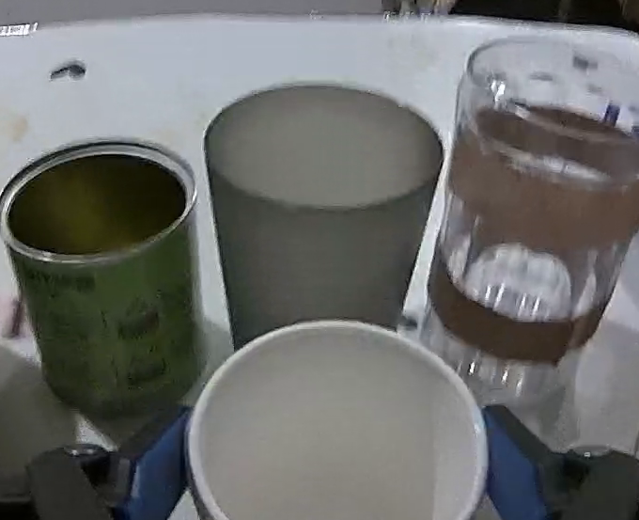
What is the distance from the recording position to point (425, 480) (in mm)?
144

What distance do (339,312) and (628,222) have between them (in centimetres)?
10.1

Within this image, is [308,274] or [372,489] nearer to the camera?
[372,489]

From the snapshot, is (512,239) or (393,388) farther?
(512,239)

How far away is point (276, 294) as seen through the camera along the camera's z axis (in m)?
0.223

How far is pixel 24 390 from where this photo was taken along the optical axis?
0.269 metres

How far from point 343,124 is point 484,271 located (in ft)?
0.230

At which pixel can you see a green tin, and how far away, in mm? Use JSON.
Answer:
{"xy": [107, 272], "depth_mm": 218}

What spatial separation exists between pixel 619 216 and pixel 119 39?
44.0 centimetres

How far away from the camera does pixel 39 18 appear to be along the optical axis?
1.107 metres

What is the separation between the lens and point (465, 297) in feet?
0.826

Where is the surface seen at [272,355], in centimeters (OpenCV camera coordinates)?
(-1.0, 2.0, 14.5)

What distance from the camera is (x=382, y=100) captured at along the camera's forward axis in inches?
9.35

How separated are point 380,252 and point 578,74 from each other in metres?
0.105

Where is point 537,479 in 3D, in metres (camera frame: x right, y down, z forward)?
(0.032, 0.033, 0.098)

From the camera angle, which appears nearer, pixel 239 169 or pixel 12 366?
pixel 239 169

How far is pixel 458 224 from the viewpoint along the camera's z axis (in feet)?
0.792

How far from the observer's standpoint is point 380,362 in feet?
0.488

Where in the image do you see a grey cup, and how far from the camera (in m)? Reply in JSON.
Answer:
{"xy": [319, 215], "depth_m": 0.191}

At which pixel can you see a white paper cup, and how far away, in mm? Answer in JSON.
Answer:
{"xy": [337, 460], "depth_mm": 153}

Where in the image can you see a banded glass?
(544,234)
